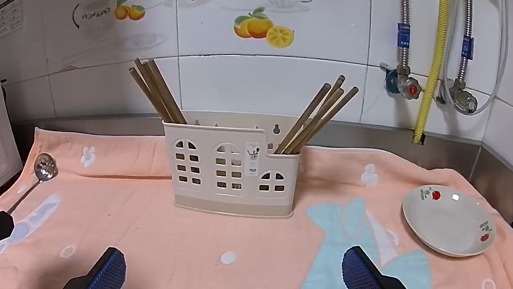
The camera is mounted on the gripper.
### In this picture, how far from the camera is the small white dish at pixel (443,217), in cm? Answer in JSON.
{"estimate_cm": 36.3}

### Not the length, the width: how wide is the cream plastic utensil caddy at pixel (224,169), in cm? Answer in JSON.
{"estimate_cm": 18.7}

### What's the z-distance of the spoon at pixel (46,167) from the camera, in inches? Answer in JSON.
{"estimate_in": 20.0}

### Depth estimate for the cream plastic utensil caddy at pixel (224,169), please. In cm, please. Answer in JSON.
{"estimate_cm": 37.9}

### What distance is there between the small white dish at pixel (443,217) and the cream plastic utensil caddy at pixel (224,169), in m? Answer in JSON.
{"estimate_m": 0.391}

